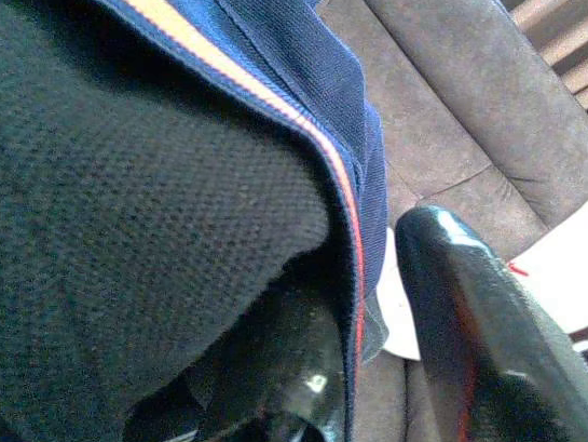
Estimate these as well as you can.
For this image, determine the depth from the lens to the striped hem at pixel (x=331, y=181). Approximately 6.4 centimeters.
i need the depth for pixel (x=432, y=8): Approximately 83.9 centimeters.
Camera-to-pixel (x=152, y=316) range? Approximately 6.2 centimeters.
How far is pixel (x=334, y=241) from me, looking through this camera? Approximately 6.8 centimeters.
